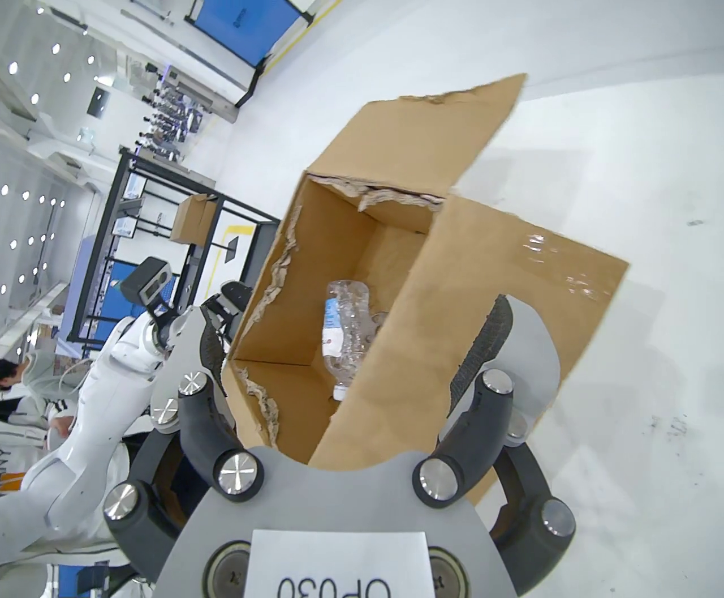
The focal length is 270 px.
Operator: Between point x=442, y=273 and point x=559, y=126, which is at greater depth? Format: JSON
Robot: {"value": "point x=559, y=126"}
Operator: Is it point x=546, y=87 or point x=291, y=106 that's closer to the camera? Format: JSON
Robot: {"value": "point x=546, y=87"}
Operator: Given point x=485, y=159 and point x=244, y=26, return the one farther from the camera. Format: JSON
Robot: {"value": "point x=244, y=26"}
Operator: From the camera, how far is point x=400, y=84 in cm? Format: JSON
Robot: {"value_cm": 146.8}
